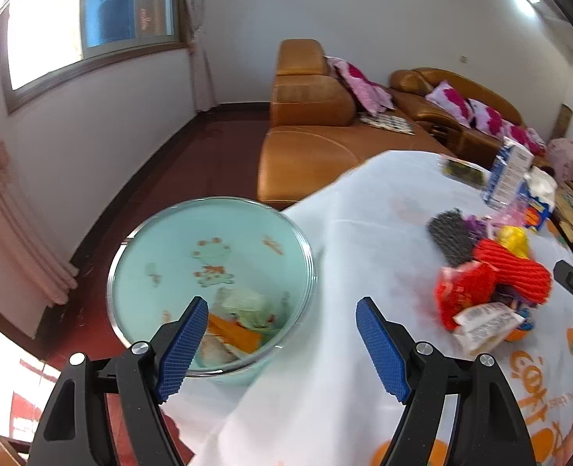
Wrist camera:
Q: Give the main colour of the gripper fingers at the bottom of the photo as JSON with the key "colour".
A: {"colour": "black"}
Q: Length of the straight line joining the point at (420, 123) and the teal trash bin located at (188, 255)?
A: 192.1 cm
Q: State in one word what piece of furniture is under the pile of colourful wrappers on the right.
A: table
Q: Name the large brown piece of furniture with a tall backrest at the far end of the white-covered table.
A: a brown sofa
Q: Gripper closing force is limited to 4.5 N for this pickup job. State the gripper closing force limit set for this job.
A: 4.5 N
